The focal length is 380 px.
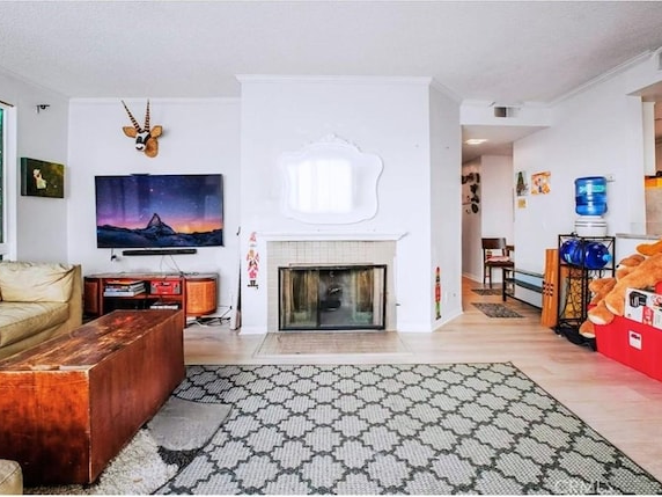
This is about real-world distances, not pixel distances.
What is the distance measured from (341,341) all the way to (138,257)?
2.74 m

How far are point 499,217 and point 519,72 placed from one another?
12.1 feet

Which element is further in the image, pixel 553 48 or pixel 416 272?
pixel 416 272

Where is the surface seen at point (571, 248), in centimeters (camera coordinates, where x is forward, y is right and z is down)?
(390, 252, 0)

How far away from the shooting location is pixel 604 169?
3.99m

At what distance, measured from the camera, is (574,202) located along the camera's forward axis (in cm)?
441

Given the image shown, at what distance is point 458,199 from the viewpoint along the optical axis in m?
4.56

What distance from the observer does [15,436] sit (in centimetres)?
164

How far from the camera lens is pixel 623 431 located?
2055 millimetres

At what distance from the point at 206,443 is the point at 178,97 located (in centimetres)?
393

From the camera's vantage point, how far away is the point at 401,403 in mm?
2412

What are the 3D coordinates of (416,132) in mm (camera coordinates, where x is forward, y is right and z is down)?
(3991, 910, -1234)

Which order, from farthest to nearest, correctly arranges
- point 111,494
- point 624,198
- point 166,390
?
1. point 624,198
2. point 166,390
3. point 111,494

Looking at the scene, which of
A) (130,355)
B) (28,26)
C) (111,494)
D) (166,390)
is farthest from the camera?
(28,26)

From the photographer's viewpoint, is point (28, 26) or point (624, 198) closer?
point (28, 26)

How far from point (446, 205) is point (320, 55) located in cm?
213

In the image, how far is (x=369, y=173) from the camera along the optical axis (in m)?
3.98

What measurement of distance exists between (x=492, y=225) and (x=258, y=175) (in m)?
4.88

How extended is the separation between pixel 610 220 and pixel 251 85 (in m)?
4.07

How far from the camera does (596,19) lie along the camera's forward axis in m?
2.77

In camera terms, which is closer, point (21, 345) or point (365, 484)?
point (365, 484)

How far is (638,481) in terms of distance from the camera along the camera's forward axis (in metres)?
1.65

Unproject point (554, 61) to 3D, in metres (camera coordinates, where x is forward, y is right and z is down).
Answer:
(3.53, 2.13, -1.77)
